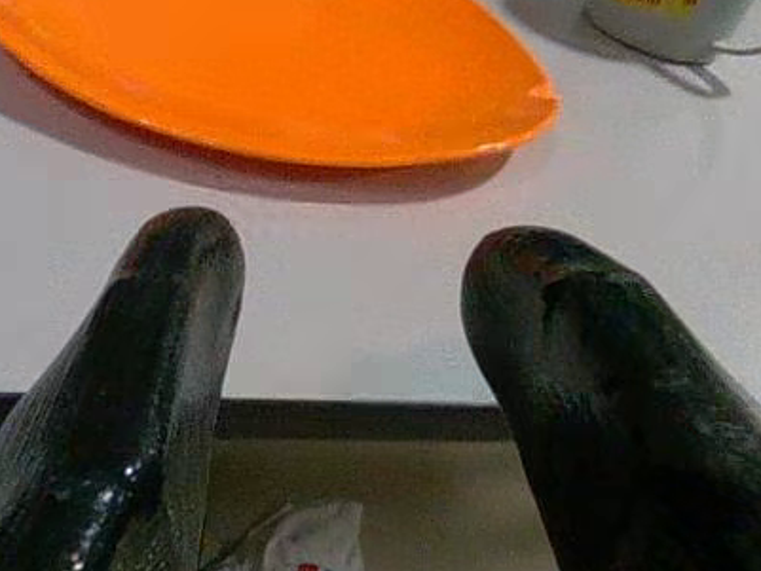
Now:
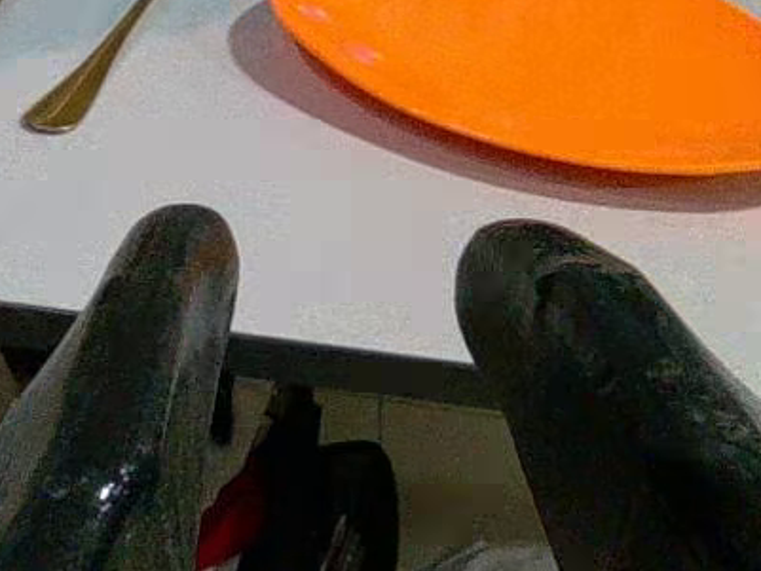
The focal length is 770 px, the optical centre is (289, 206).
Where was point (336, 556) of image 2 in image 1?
hidden
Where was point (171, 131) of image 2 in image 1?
out of view
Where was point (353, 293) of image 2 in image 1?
[8, 323]
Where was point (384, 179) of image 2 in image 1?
[69, 184]
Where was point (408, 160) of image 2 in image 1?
[102, 160]
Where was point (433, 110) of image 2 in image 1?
[132, 105]
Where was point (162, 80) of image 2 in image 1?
out of view
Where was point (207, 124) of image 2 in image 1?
out of view
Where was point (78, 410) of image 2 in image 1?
on the gripper
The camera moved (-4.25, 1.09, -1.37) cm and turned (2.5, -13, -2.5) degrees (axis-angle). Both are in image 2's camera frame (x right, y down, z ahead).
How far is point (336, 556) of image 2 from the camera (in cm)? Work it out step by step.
Same point in image 1: hidden, so can't triangulate
Estimated depth ≈ 75.8 cm
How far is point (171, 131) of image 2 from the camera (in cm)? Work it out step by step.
Same point in image 1: out of view, so can't triangulate
Estimated depth ≈ 26.1 cm
